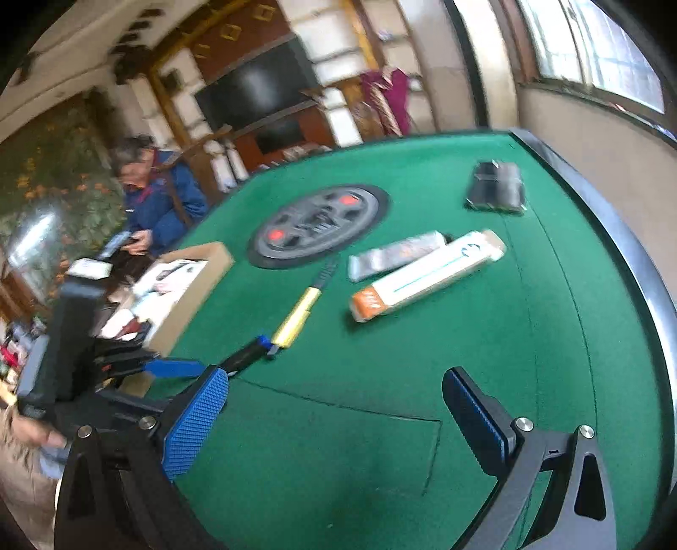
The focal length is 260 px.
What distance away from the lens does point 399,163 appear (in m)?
0.458

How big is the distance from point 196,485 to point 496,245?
0.324m

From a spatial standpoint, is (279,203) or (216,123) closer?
(279,203)

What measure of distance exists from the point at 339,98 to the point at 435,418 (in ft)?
8.031

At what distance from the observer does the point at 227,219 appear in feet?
1.837

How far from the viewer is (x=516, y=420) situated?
0.203 ft

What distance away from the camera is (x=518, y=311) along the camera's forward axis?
6.43 inches

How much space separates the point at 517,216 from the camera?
240 millimetres

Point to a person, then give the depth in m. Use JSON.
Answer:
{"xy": [156, 195], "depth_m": 0.876}

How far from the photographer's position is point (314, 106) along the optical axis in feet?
6.190

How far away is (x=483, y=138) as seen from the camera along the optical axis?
0.468 metres

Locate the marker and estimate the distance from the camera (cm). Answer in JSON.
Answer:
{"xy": [245, 355], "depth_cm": 21.6}

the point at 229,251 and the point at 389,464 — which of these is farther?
the point at 229,251

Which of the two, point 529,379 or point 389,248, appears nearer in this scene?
point 529,379

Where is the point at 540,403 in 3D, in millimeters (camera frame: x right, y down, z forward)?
(128, 69, 112)

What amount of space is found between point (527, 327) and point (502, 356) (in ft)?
0.112

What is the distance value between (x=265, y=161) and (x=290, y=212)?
7.888ft

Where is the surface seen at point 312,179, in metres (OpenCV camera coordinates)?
(-0.050, -0.256, 0.548)

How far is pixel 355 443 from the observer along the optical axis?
143mm
